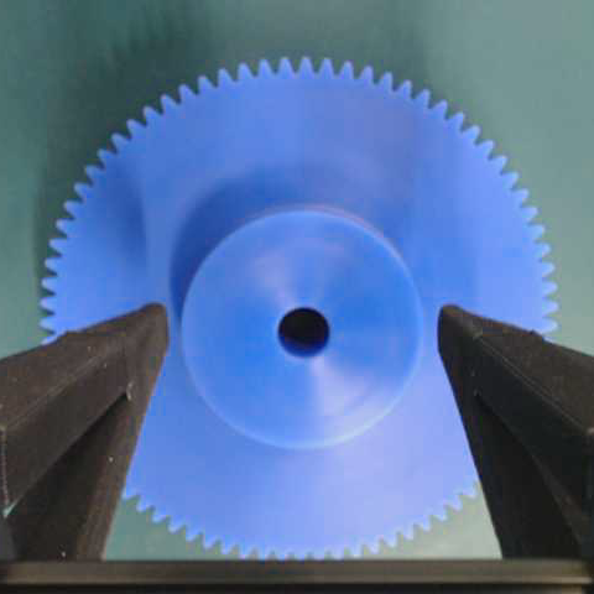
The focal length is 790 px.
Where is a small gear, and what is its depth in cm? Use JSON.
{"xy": [301, 309], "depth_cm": 18.2}
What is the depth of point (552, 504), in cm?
12.8
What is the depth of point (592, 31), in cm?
18.5
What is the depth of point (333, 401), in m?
0.181
